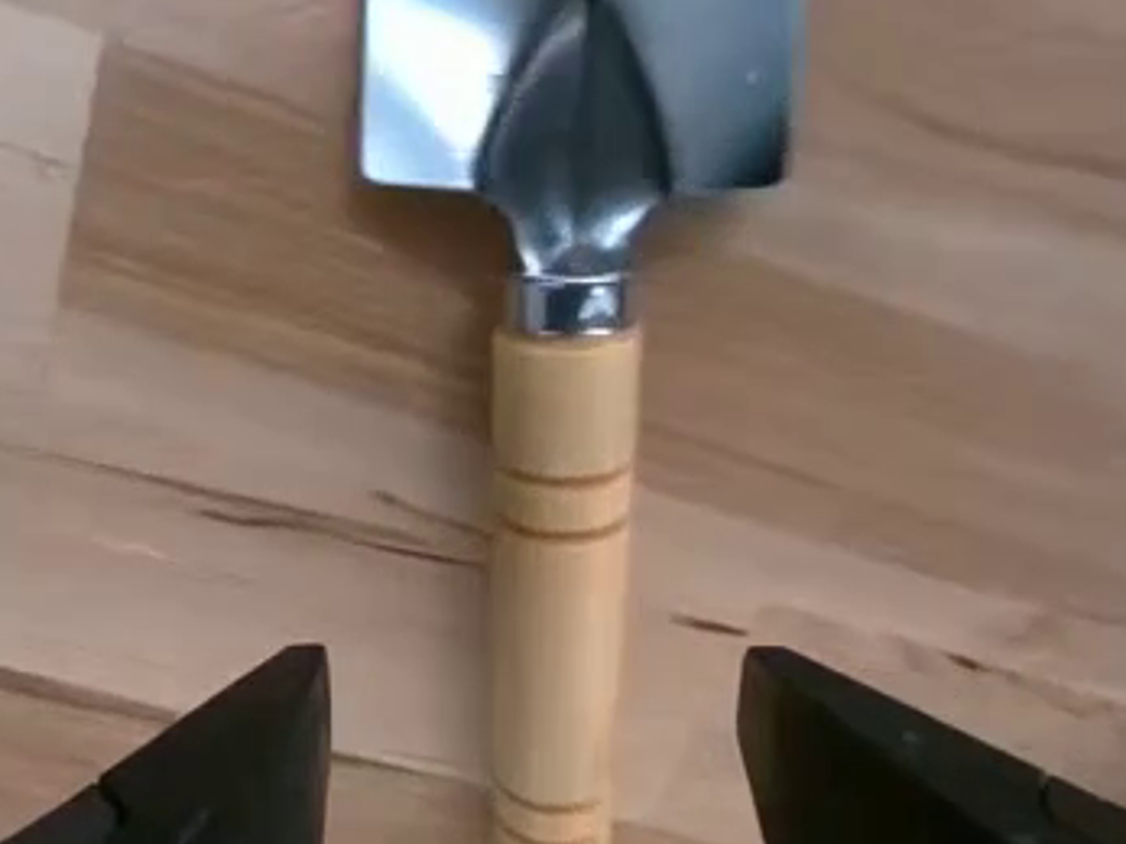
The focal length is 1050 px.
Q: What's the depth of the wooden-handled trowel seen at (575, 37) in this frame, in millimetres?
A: About 112 millimetres.
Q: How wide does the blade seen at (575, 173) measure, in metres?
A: About 0.021 metres.
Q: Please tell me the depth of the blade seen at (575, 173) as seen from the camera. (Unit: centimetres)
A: About 11.6 centimetres.
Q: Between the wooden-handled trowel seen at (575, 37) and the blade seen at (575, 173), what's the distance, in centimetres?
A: About 1.4 centimetres.
